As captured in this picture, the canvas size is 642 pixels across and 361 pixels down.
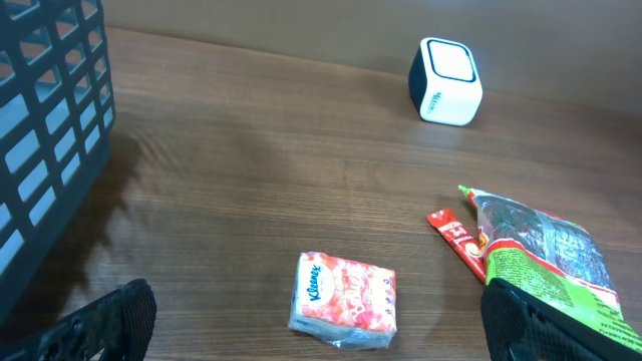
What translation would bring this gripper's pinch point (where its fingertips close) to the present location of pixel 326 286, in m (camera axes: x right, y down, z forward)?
(0.004, 0.040, 0.133)

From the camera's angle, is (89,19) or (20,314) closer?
(20,314)

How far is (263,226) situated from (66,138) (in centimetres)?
16.1

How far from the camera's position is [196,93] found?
429 millimetres

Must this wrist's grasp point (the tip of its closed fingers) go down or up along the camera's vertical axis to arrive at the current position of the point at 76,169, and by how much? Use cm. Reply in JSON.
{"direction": "up", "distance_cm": 4.2}

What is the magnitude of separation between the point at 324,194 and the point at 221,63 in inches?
11.93

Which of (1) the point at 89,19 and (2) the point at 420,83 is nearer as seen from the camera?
(1) the point at 89,19

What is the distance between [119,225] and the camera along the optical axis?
263mm

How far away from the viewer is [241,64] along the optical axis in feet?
1.693

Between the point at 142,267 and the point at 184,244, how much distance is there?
3.3 centimetres

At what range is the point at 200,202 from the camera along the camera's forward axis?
11.75 inches

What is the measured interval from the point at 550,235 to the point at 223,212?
0.997ft

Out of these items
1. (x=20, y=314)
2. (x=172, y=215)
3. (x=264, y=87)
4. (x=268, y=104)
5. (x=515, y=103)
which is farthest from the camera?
(x=515, y=103)

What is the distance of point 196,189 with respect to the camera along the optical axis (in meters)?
0.309

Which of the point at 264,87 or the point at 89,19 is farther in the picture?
the point at 264,87

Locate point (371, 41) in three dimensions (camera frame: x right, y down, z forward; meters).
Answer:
(0.087, -0.246, 0.572)

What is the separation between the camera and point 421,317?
10.11 inches

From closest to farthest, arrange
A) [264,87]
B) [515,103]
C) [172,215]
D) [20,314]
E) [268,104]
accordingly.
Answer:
[20,314] → [172,215] → [268,104] → [264,87] → [515,103]

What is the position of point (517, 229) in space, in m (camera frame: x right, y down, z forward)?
(0.177, 0.043, 0.293)

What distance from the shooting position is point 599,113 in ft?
2.172

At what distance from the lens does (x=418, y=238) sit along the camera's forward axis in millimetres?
319

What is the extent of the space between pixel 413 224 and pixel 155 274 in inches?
9.30

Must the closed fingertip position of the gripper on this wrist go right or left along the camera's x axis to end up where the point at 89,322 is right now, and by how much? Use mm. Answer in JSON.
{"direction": "left", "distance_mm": 49}

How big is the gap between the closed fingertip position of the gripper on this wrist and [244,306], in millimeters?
162

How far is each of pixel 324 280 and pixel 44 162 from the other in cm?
20.1

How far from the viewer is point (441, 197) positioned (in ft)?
1.218

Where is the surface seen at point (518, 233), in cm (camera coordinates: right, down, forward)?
(17.6, 4.7, 29.0)
